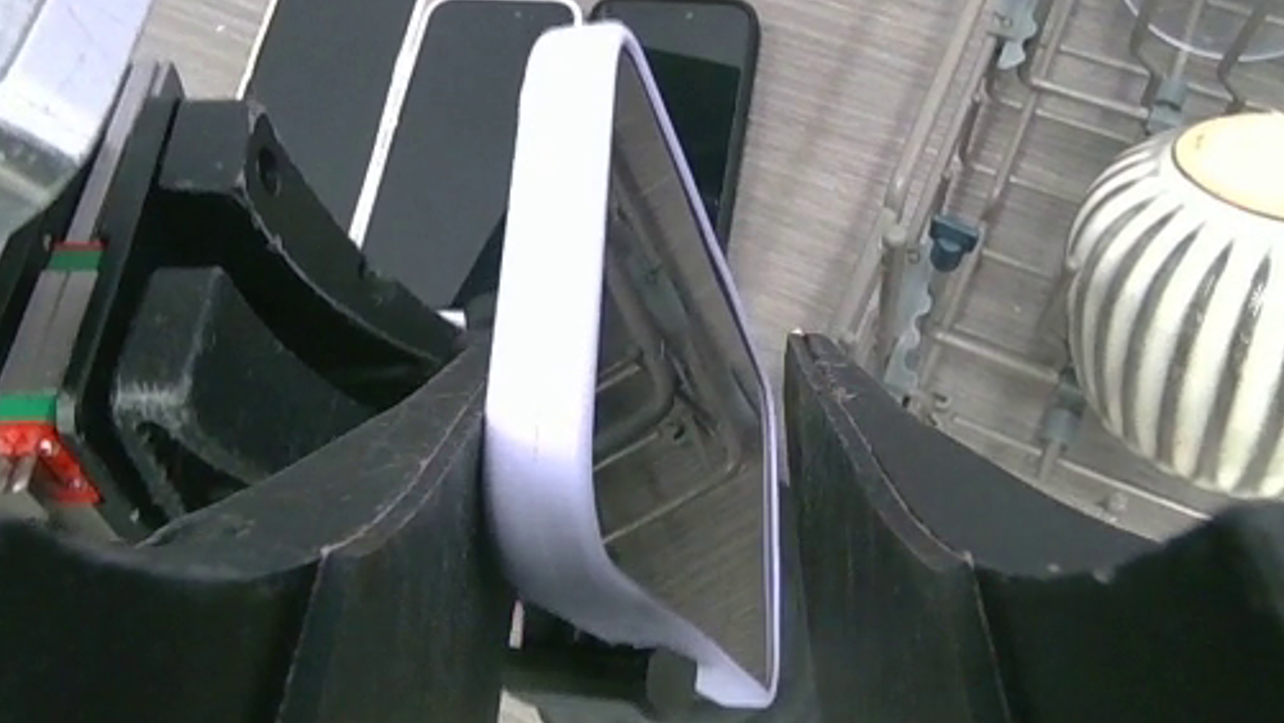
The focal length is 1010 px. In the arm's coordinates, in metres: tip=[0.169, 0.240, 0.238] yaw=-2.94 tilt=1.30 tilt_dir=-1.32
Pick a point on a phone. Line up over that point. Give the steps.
Phone: at (670, 426)
Spot straight below the gripper: (659, 361)
Offset right in the image ≈ -0.001 m
Offset up in the image ≈ -0.007 m
Image right, in the arm's axes = (cos(yaw), sin(yaw)) = (cos(-2.94), sin(-2.94)) = (-0.980, -0.200)
Image up, in the arm's axes = (-sin(yaw), cos(yaw)) = (0.200, -0.980)
Move = offset right × image right + offset up × image up = -0.001 × (-0.980, -0.200) + (-0.007) × (0.200, -0.980) = (0.000, 0.007) m
Target = tip + move = (0.169, 0.240) + (0.000, 0.007) = (0.169, 0.247) m
Length of the move = √(0.000² + 0.007²) = 0.007 m
Lined up before the move (within 0.02 m)? 0.007 < 0.02, so yes
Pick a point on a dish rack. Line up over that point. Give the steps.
Dish rack: at (1036, 34)
Spot straight below the gripper: (659, 361)
Offset right in the image ≈ 0.092 m
Offset up in the image ≈ 0.147 m
Image right, in the arm's axes = (cos(yaw), sin(yaw)) = (cos(-2.94), sin(-2.94)) = (-0.980, -0.200)
Image up, in the arm's axes = (-sin(yaw), cos(yaw)) = (0.200, -0.980)
Move = offset right × image right + offset up × image up = 0.092 × (-0.980, -0.200) + 0.147 × (0.200, -0.980) = (-0.061, -0.162) m
Target = tip + move = (0.169, 0.240) + (-0.061, -0.162) = (0.108, 0.078) m
Length of the move = √((-0.061)² + (-0.162)²) = 0.173 m
Lined up before the move (within 0.02 m)? 0.173 ≥ 0.02, so no
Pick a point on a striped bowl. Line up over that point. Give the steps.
Striped bowl: at (1280, 293)
Spot straight below the gripper: (659, 361)
Offset right in the image ≈ 0.122 m
Offset up in the image ≈ 0.034 m
Image right, in the arm's axes = (cos(yaw), sin(yaw)) = (cos(-2.94), sin(-2.94)) = (-0.980, -0.200)
Image up, in the arm's axes = (-sin(yaw), cos(yaw)) = (0.200, -0.980)
Move = offset right × image right + offset up × image up = 0.122 × (-0.980, -0.200) + 0.034 × (0.200, -0.980) = (-0.113, -0.058) m
Target = tip + move = (0.169, 0.240) + (-0.113, -0.058) = (0.056, 0.182) m
Length of the move = √((-0.113)² + (-0.058)²) = 0.127 m
Lined up before the move (within 0.02 m)? 0.127 ≥ 0.02, so no
